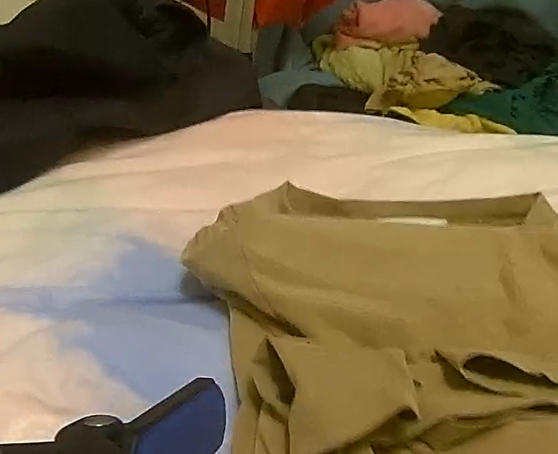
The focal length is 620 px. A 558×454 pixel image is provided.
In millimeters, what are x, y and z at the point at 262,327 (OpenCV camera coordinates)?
(-10, 56, 349)

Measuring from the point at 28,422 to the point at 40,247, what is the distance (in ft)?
0.537

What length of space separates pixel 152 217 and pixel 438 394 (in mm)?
272

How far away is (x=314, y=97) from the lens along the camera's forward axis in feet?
4.796

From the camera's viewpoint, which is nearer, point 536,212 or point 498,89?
point 536,212

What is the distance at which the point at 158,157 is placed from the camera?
0.564 meters

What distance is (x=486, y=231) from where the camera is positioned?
414 millimetres

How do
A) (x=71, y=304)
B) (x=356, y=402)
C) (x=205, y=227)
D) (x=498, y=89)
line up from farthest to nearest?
(x=498, y=89)
(x=205, y=227)
(x=71, y=304)
(x=356, y=402)

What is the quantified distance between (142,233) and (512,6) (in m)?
1.563

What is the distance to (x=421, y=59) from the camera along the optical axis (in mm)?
1413

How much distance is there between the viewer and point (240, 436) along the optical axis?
28.2 cm

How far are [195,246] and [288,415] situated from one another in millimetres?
153

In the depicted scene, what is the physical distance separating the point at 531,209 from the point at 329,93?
3.430 feet

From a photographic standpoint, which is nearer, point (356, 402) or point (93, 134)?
point (356, 402)

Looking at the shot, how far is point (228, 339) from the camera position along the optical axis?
34.9 cm

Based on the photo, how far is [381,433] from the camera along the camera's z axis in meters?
0.260

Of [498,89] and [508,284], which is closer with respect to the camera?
[508,284]

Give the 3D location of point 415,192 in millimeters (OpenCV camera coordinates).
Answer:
(123, -32, 549)

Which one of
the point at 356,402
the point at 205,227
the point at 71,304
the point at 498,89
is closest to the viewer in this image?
the point at 356,402

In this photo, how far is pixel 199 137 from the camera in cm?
60.9

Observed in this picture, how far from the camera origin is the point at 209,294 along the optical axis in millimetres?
394

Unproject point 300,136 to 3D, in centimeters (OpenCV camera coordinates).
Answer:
(2.1, -9.4, 63.8)

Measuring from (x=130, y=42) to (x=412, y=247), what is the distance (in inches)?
13.52
